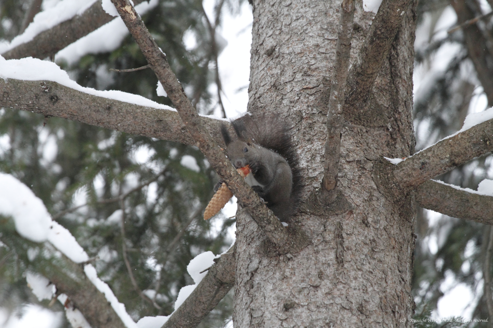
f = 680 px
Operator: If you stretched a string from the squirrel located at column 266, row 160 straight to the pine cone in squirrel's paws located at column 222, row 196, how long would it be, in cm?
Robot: 21 centimeters.
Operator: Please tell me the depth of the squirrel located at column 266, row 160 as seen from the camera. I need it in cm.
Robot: 130 centimeters.
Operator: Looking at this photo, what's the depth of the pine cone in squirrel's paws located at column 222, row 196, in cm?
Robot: 111 centimeters.
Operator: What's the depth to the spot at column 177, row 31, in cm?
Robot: 190 centimeters.
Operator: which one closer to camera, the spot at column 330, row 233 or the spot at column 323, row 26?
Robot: The spot at column 330, row 233.
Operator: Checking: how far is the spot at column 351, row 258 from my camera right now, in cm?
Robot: 101 centimeters.
